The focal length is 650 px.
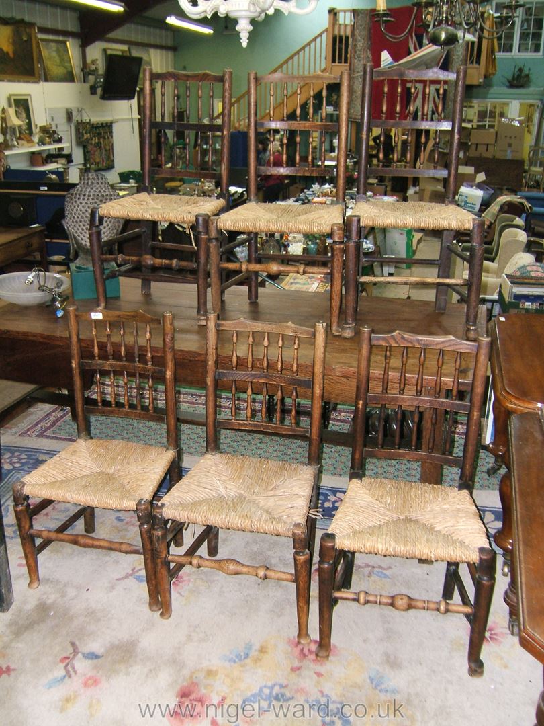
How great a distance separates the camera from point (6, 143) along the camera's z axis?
7.32 m

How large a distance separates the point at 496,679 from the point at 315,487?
0.73 meters

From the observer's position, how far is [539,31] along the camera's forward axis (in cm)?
1172

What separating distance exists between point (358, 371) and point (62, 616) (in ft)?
3.89

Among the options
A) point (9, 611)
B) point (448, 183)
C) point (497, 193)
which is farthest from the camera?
point (497, 193)

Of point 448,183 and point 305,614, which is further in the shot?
point 448,183

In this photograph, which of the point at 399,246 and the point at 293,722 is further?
the point at 399,246

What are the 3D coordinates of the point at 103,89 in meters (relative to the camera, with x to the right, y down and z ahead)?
(-2.48, -4.01, 9.55)

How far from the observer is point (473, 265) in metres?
2.39

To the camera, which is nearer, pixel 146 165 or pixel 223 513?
pixel 223 513

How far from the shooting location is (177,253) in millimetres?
5180

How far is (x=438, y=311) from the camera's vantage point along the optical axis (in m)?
2.84

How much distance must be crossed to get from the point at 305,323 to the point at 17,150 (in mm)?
5961

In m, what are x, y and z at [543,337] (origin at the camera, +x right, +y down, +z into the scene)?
(0.92, -0.09, 2.20)

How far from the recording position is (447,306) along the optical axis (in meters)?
2.93

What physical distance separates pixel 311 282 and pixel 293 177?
571 centimetres

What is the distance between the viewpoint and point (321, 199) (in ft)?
17.9

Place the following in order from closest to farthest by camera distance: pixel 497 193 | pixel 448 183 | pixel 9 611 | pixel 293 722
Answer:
pixel 293 722
pixel 9 611
pixel 448 183
pixel 497 193

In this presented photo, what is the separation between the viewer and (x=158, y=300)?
9.97 feet

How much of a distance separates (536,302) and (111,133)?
29.9 ft

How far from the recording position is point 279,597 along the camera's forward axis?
6.92 ft

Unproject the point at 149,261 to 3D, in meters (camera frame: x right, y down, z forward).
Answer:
(-0.52, -0.43, 2.75)

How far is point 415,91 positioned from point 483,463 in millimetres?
1623
